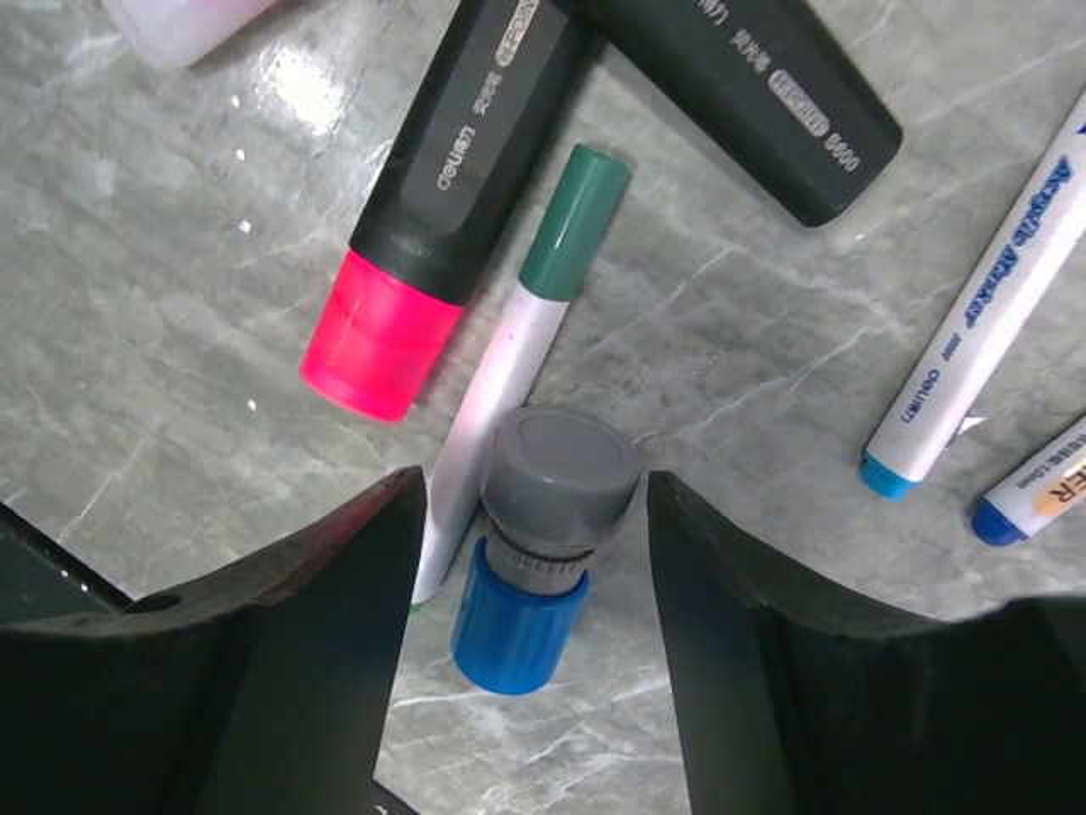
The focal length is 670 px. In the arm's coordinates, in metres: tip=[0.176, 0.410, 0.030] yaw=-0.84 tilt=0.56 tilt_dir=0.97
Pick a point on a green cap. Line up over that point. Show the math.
Green cap: at (594, 182)
Where the gripper would land: (532, 487)
Gap right in the image ~ 0.012 m
Gap up in the image ~ 0.064 m
Image right, in the arm's axes = (cos(yaw), sin(yaw)) = (cos(-0.84), sin(-0.84)) = (0.667, -0.745)
Image up, in the arm's axes = (-sin(yaw), cos(yaw)) = (0.745, 0.667)
Move = gap right * image right + gap up * image up = 0.012 * (0.667, -0.745) + 0.064 * (0.745, 0.667) = (0.056, 0.034) m
Target = tip + move = (0.176, 0.410) + (0.056, 0.034) = (0.232, 0.444) m
Distance to move = sqrt(0.056**2 + 0.034**2) = 0.066 m
Lined up before moving (within 0.02 m)? 0.066 >= 0.02, so no
